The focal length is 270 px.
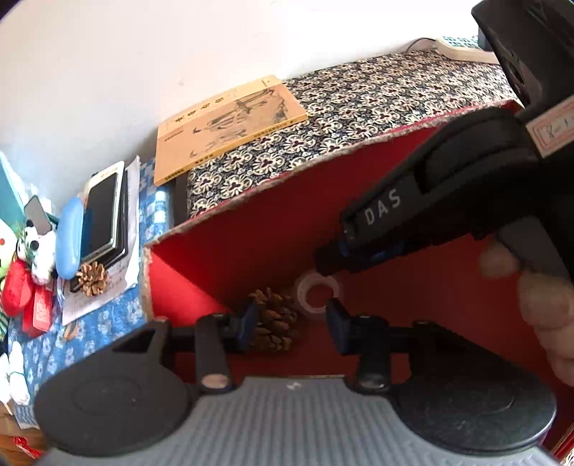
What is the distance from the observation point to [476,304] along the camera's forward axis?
0.598 ft

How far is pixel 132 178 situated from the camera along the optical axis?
403 mm

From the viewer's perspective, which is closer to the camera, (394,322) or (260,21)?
(394,322)

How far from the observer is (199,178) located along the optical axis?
1.129ft

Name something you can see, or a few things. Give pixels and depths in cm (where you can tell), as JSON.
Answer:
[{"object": "red box", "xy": [287, 176]}, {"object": "blue case", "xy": [70, 236], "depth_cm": 30.3}, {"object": "patterned cloth", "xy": [377, 96], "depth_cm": 36.2}, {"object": "yellow book", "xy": [229, 125], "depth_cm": 37.6}, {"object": "clear tape roll", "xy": [304, 288]}, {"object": "pine cone", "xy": [276, 322], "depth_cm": 17.8}]

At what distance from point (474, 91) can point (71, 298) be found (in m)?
0.751

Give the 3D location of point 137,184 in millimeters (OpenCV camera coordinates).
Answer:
(-268, -92, 391)

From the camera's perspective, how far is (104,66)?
298 mm

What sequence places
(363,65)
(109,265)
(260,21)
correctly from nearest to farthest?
(109,265) < (260,21) < (363,65)

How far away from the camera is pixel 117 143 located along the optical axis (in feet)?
1.390

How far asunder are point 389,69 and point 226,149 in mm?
340

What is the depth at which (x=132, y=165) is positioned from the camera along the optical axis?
0.424 m

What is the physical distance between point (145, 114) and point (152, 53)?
0.400 ft

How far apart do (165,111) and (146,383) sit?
19.90 inches

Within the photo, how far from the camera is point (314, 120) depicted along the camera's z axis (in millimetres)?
356

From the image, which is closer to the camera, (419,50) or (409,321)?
(409,321)

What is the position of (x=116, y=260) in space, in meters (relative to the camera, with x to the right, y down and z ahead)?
(-0.252, 0.031, 0.315)

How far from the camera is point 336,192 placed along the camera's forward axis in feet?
0.502
